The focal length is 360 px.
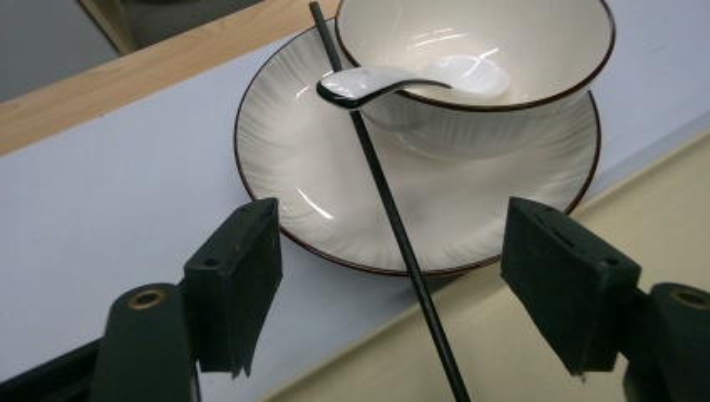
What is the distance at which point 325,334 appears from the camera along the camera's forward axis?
0.162 meters

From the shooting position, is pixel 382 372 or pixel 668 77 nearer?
pixel 382 372

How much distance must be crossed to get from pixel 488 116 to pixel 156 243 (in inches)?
6.91

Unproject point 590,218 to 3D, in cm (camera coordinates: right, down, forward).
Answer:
(11.2, 0.9, 17.0)

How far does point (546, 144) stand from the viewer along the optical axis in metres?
0.182

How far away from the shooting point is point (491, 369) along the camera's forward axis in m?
0.145

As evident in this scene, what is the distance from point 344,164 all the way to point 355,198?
2.3cm

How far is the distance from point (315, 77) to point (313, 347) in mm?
157

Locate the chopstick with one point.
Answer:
[394,226]

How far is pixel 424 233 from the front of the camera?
0.171m

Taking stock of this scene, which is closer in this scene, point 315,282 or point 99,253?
point 315,282

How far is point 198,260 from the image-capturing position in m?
0.070

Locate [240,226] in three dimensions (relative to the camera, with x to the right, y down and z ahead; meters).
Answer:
(-0.026, 0.006, 0.083)

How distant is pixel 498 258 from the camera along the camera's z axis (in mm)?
140

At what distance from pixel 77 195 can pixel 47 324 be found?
0.254 feet

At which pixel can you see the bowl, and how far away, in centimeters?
[503,51], 18.7 centimeters

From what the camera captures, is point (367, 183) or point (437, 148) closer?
point (437, 148)

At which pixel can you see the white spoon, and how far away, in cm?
[377,82], 11.6 cm

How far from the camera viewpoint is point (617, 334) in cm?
6.9

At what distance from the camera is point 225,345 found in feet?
0.227
